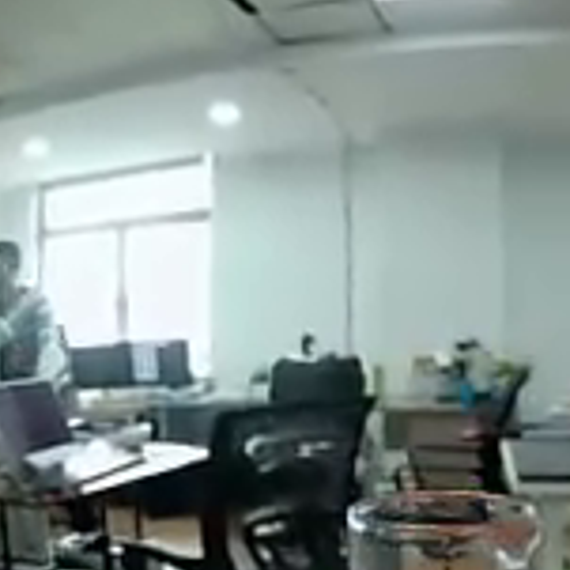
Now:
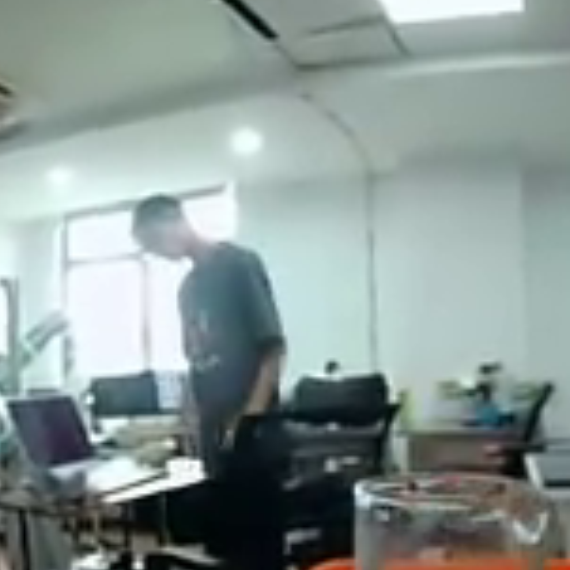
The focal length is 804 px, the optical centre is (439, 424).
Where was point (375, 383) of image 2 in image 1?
[352, 368]
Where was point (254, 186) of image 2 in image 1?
[232, 158]
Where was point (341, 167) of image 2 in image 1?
[320, 140]
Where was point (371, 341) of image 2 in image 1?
[347, 314]
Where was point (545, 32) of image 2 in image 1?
[529, 11]
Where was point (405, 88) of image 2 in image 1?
[387, 64]
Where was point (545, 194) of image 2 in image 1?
[525, 168]
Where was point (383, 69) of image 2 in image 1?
[364, 45]
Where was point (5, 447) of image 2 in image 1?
out of view
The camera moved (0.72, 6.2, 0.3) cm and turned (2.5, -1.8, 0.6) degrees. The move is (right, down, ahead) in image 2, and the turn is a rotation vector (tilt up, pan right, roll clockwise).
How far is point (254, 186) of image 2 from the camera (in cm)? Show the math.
Match in image 1: (232, 158)
Lens distortion: too large to triangulate
Depth ≈ 539.9 cm
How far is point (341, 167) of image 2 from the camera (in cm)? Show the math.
Match in image 1: (320, 140)
Lens distortion: too large to triangulate
Depth ≈ 521.6 cm
